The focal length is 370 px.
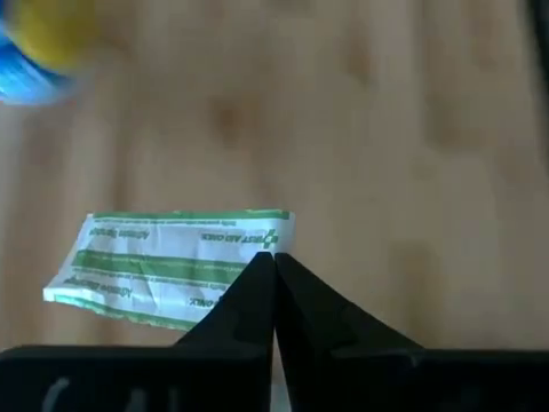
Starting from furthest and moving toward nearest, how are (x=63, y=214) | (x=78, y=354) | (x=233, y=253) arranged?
(x=63, y=214) → (x=233, y=253) → (x=78, y=354)

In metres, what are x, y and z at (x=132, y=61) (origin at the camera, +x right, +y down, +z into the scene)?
(-0.120, -0.121, 0.302)

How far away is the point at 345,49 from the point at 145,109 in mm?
181

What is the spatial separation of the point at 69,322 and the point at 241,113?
202 millimetres

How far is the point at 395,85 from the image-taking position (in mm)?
328

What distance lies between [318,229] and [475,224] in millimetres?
125

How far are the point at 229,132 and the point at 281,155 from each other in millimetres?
46

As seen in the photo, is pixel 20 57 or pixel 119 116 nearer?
pixel 20 57

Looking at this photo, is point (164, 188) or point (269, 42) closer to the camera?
point (164, 188)

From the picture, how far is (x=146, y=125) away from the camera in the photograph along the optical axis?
0.288 m

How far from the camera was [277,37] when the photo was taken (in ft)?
1.070

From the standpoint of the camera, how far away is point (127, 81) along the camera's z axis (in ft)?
0.971

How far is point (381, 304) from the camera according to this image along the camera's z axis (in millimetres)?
277

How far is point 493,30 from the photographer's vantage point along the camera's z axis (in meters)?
0.357

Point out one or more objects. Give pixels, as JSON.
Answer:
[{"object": "narrow green-white strip packet", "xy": [166, 262]}]

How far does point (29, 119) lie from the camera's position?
0.908 ft

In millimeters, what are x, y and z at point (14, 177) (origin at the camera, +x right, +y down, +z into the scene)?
(-198, -21, 265)

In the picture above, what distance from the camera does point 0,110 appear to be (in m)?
0.276
